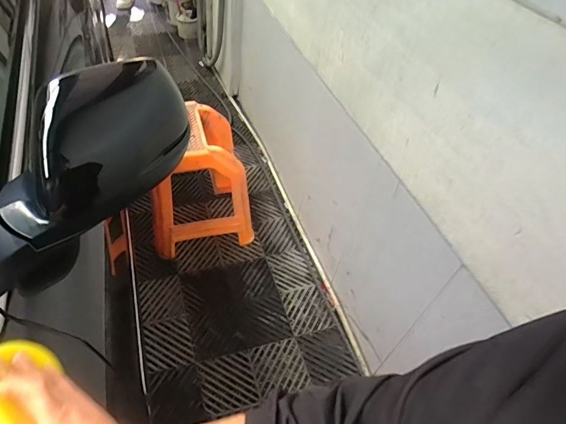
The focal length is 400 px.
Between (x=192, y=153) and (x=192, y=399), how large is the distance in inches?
34.75

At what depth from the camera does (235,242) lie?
1.830 metres

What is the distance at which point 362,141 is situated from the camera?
133.3cm

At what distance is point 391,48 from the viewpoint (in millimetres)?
1126

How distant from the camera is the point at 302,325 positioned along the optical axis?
1.612 meters

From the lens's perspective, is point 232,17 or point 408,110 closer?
point 408,110

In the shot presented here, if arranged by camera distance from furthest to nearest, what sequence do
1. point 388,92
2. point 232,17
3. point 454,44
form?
point 232,17
point 388,92
point 454,44

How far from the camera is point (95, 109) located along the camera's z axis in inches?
25.13

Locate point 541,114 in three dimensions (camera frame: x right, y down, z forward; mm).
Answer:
(446, -169, 731)

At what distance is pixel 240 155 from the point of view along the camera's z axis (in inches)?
89.48

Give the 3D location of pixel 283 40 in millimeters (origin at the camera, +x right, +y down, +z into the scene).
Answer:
(1, -789, 1826)

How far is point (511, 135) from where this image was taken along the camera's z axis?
79.0cm

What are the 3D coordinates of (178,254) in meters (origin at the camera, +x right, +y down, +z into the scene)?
(-0.475, 0.190, 1.756)

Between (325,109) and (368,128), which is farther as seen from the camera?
(325,109)

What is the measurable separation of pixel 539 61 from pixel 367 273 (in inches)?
34.33

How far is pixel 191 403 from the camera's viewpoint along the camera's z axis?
137.4 centimetres

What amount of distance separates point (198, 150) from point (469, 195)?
925 millimetres

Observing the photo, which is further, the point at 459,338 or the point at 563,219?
the point at 459,338

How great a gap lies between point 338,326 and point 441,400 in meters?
1.376

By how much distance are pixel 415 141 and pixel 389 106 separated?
0.187 m

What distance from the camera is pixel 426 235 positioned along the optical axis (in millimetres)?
1081

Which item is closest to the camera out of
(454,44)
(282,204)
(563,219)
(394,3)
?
(563,219)

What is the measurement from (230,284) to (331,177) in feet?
2.056
